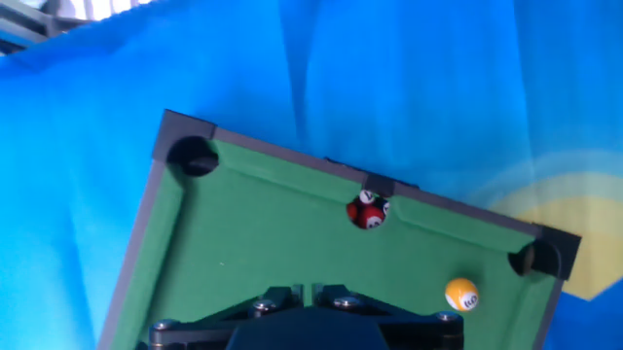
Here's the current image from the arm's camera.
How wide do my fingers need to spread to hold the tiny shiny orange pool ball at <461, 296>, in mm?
26 mm

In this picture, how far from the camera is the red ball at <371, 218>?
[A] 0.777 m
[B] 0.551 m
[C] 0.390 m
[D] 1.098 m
C

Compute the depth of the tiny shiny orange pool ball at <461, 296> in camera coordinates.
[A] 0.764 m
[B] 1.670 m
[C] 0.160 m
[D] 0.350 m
D

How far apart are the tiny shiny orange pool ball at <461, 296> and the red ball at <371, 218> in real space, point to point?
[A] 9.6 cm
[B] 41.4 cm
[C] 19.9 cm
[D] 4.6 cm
A

